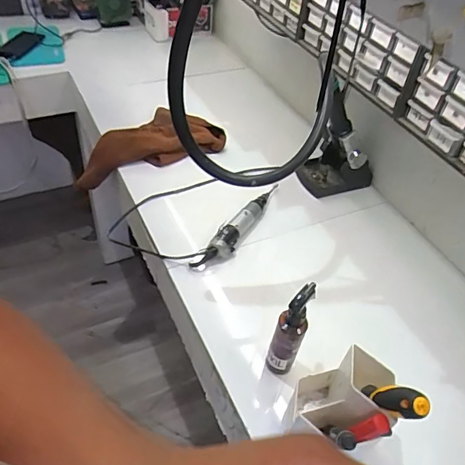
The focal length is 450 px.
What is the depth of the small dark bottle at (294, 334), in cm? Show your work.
Edge pixels: (307, 283), (277, 374)
True size parallel to the image plane ~ 12.6 cm
Size in the image = sqrt((307 - 277)**2 + (374 - 283)**2) = 96 px
Distance from the camera = focal length * true size / size in the image = 450 * 12.6 / 96 = 59.1 cm
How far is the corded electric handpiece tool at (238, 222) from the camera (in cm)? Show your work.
Edge pixels: (274, 185), (202, 269)
True size parallel to the image plane ~ 20.4 cm
Size in the image = sqrt((274 - 202)**2 + (269 - 185)**2) = 111 px
Distance from the camera = focal length * true size / size in the image = 450 * 20.4 / 111 = 82.7 cm
